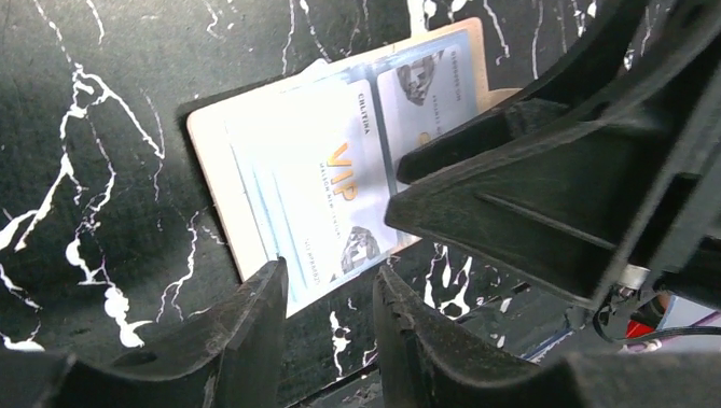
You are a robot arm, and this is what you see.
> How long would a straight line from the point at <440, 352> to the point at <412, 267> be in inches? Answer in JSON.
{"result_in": 7.5}
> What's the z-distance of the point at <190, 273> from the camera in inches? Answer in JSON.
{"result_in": 7.5}
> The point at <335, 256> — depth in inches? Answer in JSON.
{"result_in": 8.9}
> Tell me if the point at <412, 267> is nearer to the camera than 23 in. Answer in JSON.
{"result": true}
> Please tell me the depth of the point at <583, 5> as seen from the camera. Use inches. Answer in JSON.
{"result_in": 11.6}
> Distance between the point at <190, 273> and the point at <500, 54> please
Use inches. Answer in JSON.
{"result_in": 7.9}
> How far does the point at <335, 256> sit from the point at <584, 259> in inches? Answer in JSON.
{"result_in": 4.3}
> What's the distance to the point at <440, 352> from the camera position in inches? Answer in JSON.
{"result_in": 3.1}
